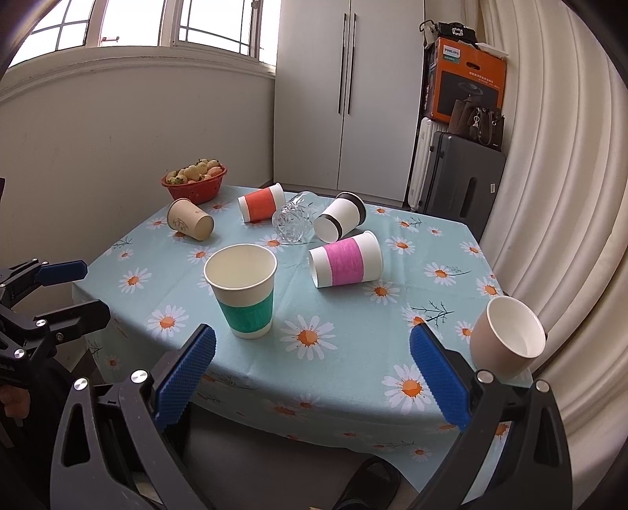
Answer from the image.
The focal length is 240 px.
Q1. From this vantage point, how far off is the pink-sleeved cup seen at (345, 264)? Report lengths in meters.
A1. 0.316 meters.

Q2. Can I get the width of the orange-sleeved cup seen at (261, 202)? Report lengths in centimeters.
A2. Best guess: 9.3 centimeters.

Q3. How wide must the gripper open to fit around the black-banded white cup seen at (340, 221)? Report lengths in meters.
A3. Something like 0.063 meters.

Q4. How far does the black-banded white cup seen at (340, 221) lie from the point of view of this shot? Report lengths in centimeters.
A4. Estimated at 42.2 centimeters.

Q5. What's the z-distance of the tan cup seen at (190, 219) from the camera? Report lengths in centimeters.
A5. Somewhere near 40.8 centimeters.

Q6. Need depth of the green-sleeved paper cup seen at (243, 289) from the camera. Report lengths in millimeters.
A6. Approximately 212 millimeters.

